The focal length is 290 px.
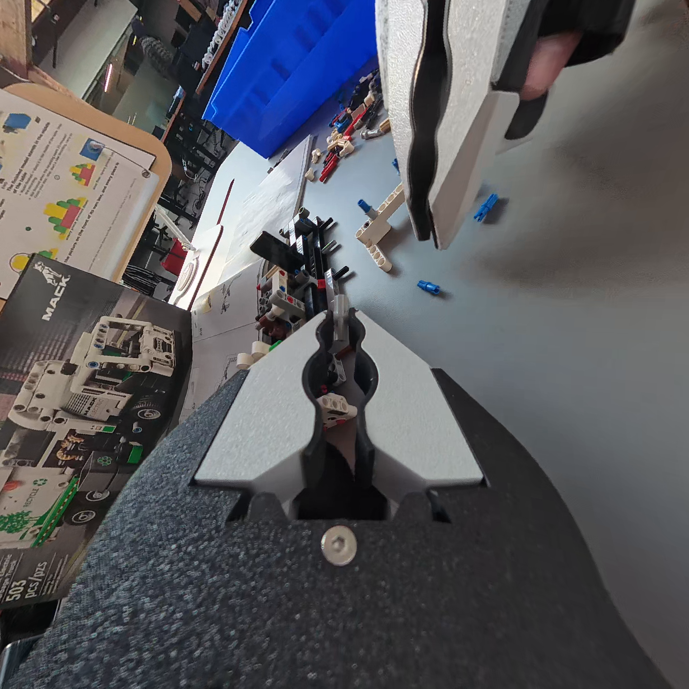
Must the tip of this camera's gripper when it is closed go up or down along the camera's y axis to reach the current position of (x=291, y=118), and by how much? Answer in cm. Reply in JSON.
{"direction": "up", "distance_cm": 31.0}

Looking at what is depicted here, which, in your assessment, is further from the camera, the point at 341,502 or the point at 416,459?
the point at 341,502

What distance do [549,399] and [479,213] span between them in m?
0.105

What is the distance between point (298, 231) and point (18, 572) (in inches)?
17.51

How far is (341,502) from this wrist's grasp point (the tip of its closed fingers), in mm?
99

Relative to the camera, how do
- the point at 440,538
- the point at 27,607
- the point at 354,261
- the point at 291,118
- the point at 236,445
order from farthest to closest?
the point at 27,607, the point at 291,118, the point at 354,261, the point at 236,445, the point at 440,538

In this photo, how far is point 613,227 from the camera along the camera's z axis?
0.394ft

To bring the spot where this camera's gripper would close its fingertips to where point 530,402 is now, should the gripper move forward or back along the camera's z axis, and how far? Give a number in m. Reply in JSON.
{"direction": "back", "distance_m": 0.033}

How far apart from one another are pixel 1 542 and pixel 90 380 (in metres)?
0.169

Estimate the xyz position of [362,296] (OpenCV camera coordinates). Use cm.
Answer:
(1.4, -3.5, 21.2)

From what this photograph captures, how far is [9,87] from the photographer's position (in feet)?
1.375

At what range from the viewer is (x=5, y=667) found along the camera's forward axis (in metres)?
0.355

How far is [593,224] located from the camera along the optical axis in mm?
126

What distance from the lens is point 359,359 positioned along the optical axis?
10.9 centimetres

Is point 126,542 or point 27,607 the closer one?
point 126,542

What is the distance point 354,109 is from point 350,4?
3.55 inches

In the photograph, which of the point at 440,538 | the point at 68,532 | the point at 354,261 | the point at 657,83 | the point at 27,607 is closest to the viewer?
the point at 440,538

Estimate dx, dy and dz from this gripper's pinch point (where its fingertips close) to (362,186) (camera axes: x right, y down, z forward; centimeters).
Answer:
(1.6, -12.9, 10.9)

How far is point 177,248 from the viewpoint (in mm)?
3644

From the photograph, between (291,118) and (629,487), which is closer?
(629,487)

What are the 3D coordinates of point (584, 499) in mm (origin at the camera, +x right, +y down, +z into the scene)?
(83, 54, 100)

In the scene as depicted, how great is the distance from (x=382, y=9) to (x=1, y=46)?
7900 mm

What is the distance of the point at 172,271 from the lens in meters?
3.686

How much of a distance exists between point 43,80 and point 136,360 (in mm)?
7622

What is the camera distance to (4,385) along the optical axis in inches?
11.60

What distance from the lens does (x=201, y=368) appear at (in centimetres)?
36.9

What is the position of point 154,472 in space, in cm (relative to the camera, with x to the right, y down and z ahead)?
(-4.3, 2.9, 6.5)
